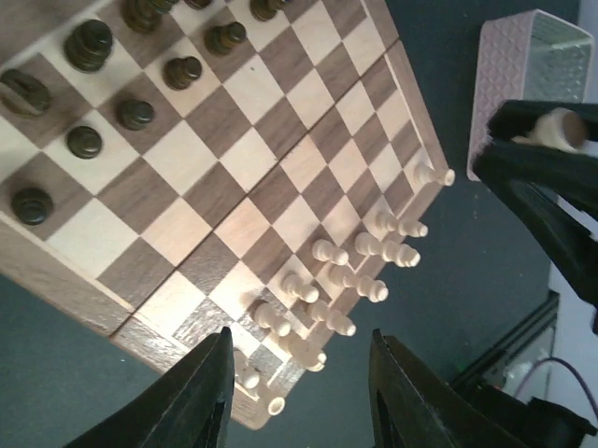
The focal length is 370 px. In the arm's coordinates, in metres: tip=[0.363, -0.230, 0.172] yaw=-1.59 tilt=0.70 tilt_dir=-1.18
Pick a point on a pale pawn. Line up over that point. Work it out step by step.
Pale pawn: at (293, 285)
Going straight down, the gripper lands at: (153, 248)
Error right in the image ~ 0.090 m
Error up in the image ~ -0.038 m
Image right, in the arm's axes = (cos(yaw), sin(yaw)) = (cos(-1.59), sin(-1.59)) = (-0.019, -1.000)
Image up, in the arm's axes = (-sin(yaw), cos(yaw)) = (1.000, -0.019)
Move = error right * image right + error up * image up = 0.090 * (-0.019, -1.000) + (-0.038) * (1.000, -0.019) = (-0.040, -0.089) m
Target = tip + move = (0.363, -0.230) + (-0.040, -0.089) = (0.323, -0.319) m
Length of the move = sqrt((-0.040)**2 + (-0.089)**2) = 0.098 m
Lined up before moving (within 0.02 m)? 0.098 >= 0.02, so no
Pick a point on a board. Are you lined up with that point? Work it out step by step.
Board: at (300, 135)
Going straight down, the gripper lands at: (153, 248)
Error right in the image ~ 0.098 m
Error up in the image ~ 0.064 m
Image right, in the arm's axes = (cos(yaw), sin(yaw)) = (cos(-1.59), sin(-1.59)) = (-0.019, -1.000)
Image up, in the arm's axes = (-sin(yaw), cos(yaw)) = (1.000, -0.019)
Move = error right * image right + error up * image up = 0.098 * (-0.019, -1.000) + 0.064 * (1.000, -0.019) = (0.062, -0.099) m
Target = tip + move = (0.363, -0.230) + (0.062, -0.099) = (0.425, -0.329) m
Length of the move = sqrt(0.062**2 + (-0.099)**2) = 0.117 m
Lined up (within 0.02 m)? 0.117 >= 0.02, so no
